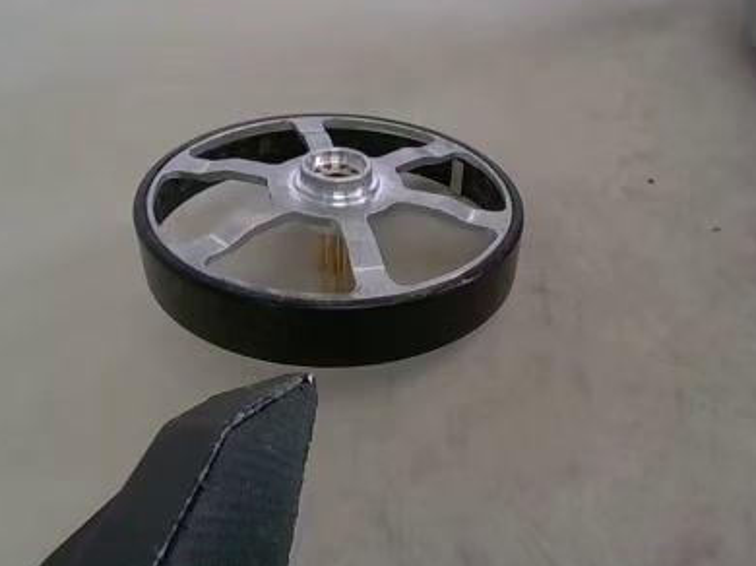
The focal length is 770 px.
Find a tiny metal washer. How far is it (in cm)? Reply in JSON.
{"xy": [336, 171], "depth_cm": 16.2}
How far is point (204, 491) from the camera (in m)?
0.07
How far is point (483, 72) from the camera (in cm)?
23.2
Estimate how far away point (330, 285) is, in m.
0.15
